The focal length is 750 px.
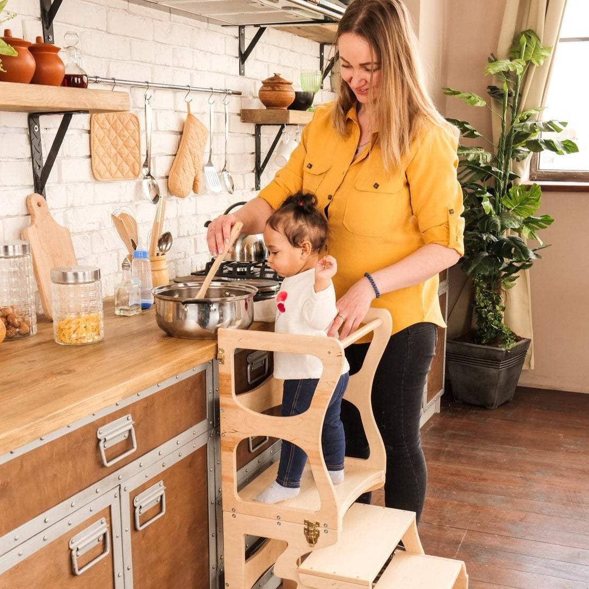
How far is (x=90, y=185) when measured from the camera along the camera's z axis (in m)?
2.28

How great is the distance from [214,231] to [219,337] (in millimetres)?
412

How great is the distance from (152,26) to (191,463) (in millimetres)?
1464

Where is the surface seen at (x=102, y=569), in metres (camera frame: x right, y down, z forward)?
(-0.39, 0.56, 1.52)

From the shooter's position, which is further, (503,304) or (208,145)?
(503,304)

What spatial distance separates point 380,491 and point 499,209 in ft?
5.74

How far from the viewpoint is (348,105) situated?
82.8 inches

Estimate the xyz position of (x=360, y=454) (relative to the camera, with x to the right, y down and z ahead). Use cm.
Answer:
(19, 47, 221)

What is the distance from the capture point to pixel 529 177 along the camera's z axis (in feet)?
14.5

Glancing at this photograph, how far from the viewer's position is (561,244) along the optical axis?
433cm

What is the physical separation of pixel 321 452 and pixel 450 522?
1349mm

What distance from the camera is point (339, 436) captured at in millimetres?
1948

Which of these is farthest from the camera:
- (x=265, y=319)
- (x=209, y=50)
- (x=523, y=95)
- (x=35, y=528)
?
(x=523, y=95)

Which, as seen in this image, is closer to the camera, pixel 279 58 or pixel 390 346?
pixel 390 346

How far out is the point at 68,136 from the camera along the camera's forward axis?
219 cm

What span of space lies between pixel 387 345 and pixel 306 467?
16.4 inches

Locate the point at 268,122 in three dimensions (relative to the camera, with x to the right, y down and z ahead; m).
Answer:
(-0.11, -0.69, 3.01)

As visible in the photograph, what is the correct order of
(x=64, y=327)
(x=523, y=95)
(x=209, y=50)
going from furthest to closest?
(x=523, y=95), (x=209, y=50), (x=64, y=327)

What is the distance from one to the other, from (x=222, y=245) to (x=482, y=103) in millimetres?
2443

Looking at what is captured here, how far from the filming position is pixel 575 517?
2.87 meters

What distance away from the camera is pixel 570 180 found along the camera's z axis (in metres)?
4.33

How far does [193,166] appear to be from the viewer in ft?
8.86

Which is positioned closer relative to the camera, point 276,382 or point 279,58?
point 276,382
